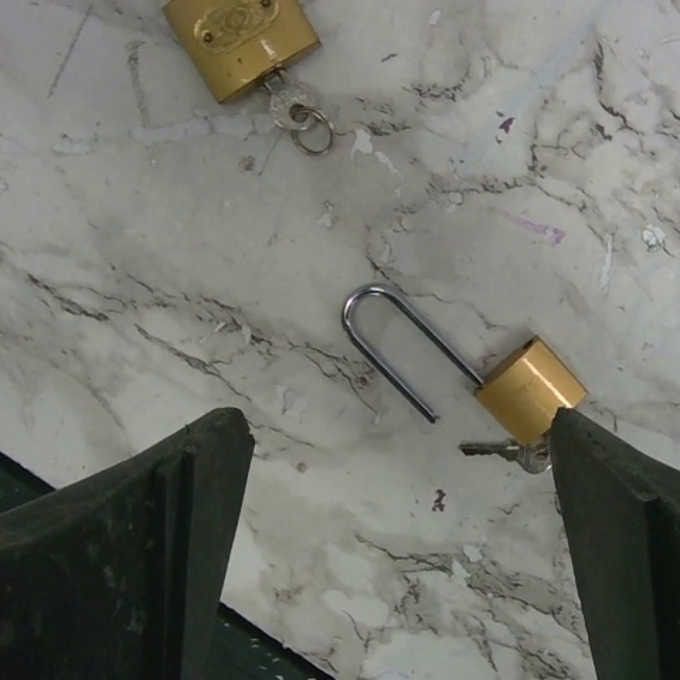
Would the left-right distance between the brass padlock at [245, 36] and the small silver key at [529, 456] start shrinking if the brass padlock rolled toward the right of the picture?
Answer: yes
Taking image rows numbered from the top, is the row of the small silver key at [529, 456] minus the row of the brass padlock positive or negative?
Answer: positive
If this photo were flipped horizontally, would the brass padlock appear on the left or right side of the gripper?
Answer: right
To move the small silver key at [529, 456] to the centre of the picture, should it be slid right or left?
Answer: left
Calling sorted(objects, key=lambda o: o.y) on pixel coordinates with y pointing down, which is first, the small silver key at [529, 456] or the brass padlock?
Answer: the brass padlock
